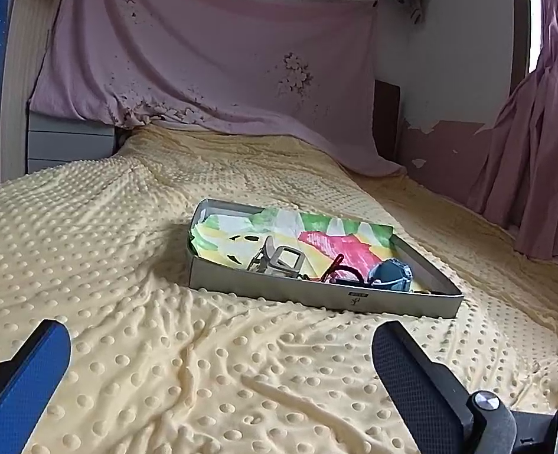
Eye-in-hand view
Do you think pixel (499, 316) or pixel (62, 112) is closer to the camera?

pixel (499, 316)

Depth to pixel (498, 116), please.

46.7 inches

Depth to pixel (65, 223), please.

16.2 inches

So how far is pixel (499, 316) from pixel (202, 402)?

24.0 inches

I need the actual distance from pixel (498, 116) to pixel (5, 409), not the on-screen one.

60.4 inches

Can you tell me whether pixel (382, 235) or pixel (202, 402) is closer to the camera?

pixel (202, 402)

